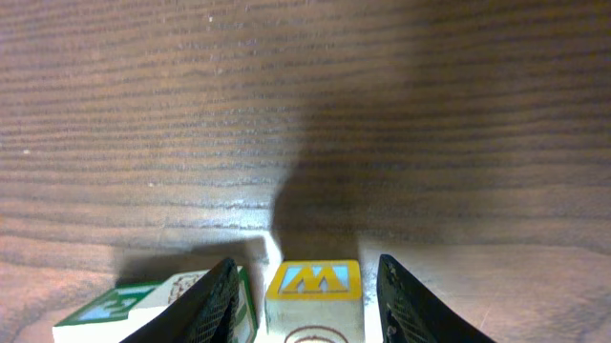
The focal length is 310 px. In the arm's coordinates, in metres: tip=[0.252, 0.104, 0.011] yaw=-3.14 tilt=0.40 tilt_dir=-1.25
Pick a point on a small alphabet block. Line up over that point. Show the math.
Small alphabet block: pixel (315, 291)
Where the gripper would land: (302, 283)
Offset right in the image: about 0.004 m
Offset up in the image: about -0.002 m
Image right, in the arm's axes = (cos(yaw), sin(yaw)) = (cos(-3.14), sin(-3.14)) = (-1.000, -0.002)
Image up, in the arm's axes = (-sin(yaw), cos(yaw)) = (0.002, -1.000)
Move = offset right * image right + offset up * image up = 0.004 * (-1.000, -0.002) + (-0.002) * (0.002, -1.000) = (-0.004, 0.002) m
Goal = tip + move = (0.252, 0.104) + (-0.004, 0.002) = (0.248, 0.106) m
Length of the move = sqrt((-0.004)^2 + 0.002^2) = 0.004 m
Lined up before moving (within 0.02 m)? 0.004 < 0.02, so yes
